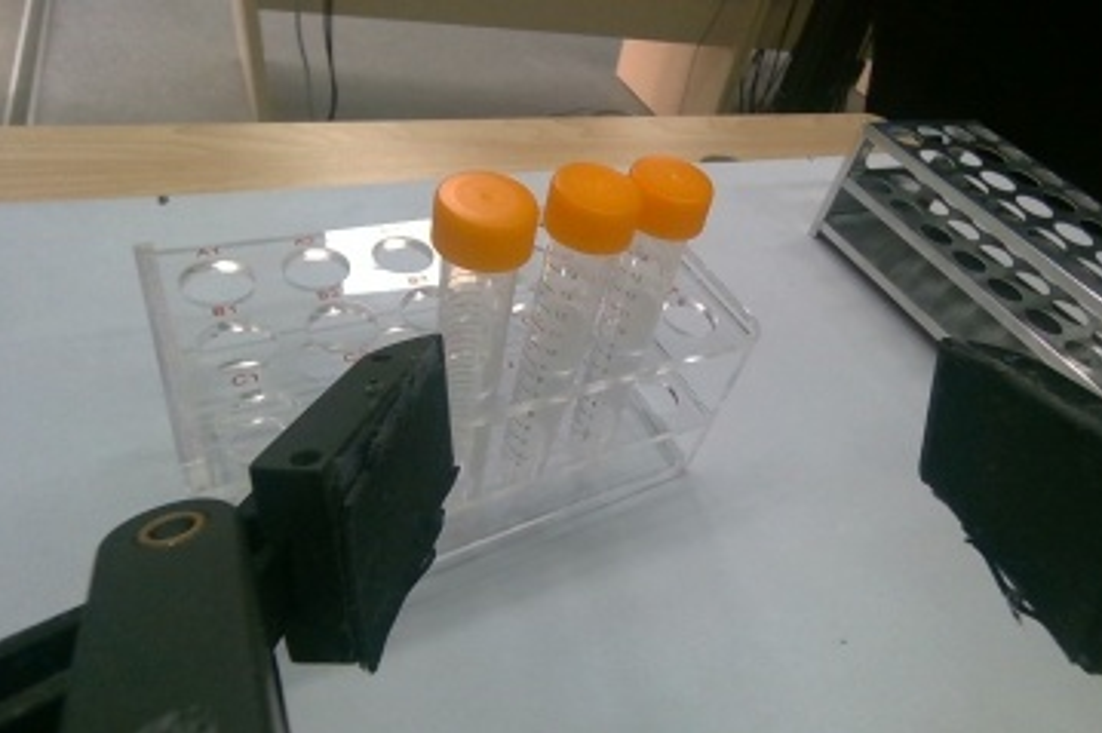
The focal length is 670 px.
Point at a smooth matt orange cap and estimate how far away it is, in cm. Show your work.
Pixel: (593, 203)
Edges: (547, 197), (636, 219)
Apparent size = √((636 − 547)² + (219 − 197)²) = 92 px
Real size ≈ 2.0 cm
Depth = focal length × real size ÷ apparent size = 670 × 2.0 ÷ 92 = 14.6 cm
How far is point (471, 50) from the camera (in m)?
2.129
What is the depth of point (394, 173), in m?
0.381
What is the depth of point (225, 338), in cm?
15.7
